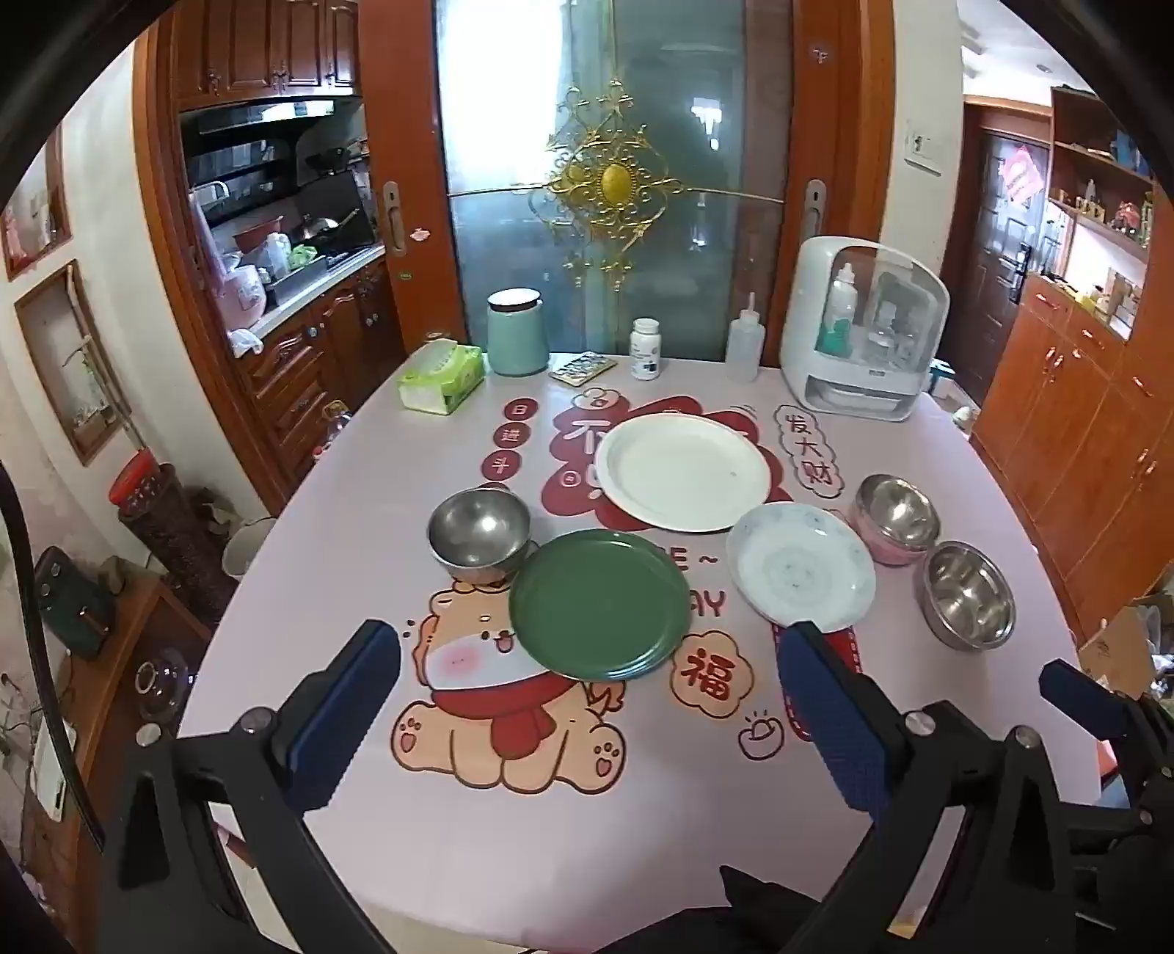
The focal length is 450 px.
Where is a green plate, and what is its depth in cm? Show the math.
Location: (600, 604)
Endpoints: (508, 605), (691, 605)
Size in pixels = 691 − 508 = 183 px
Actual size ≈ 17.6 cm
Distance = focal length × actual size / size in pixels = 450 × 17.6 / 183 = 43.3 cm
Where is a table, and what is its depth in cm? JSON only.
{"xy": [514, 845], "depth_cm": 27.6}
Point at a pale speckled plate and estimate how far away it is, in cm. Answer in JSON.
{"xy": [802, 566], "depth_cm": 45.7}
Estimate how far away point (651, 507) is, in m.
0.54
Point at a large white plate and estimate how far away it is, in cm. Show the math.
Location: (683, 472)
Endpoints: (595, 457), (769, 488)
Size in pixels = √((769 − 595)² + (488 − 457)²) = 177 px
Actual size ≈ 22.9 cm
Distance = focal length × actual size / size in pixels = 450 × 22.9 / 177 = 58.2 cm
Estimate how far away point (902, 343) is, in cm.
58.2
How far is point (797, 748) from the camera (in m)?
0.32
